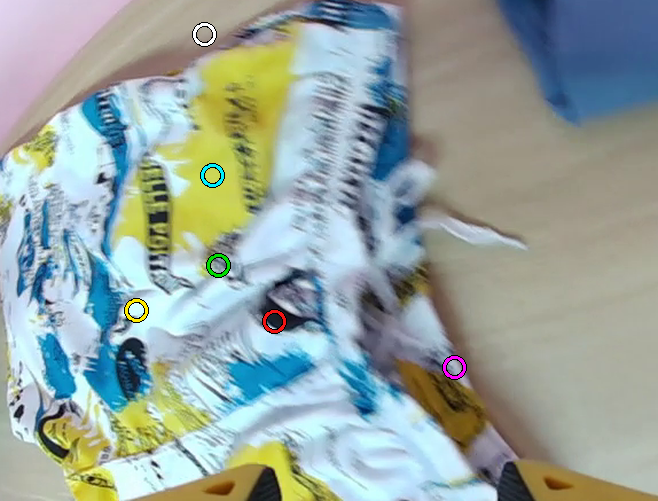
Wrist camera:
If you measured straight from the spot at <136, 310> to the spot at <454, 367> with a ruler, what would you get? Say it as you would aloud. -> twenty-one centimetres
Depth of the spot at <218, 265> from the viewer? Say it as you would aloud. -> twenty-six centimetres
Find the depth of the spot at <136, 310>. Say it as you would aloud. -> thirty-one centimetres
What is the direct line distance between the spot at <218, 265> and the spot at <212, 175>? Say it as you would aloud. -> five centimetres
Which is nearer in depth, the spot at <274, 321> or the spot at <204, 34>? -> the spot at <274, 321>
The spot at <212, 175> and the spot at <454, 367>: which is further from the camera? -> the spot at <212, 175>
